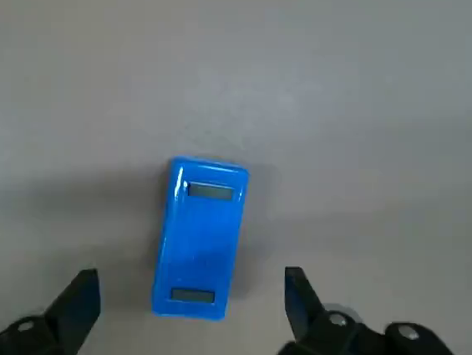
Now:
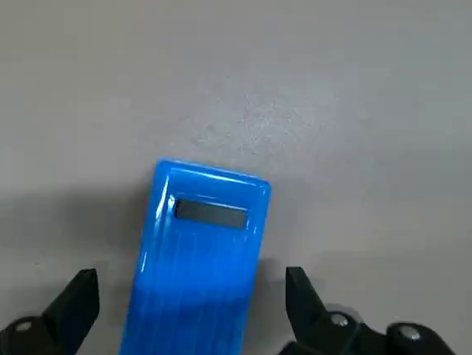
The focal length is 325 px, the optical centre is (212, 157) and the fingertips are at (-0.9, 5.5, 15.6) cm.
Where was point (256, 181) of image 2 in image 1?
[239, 169]
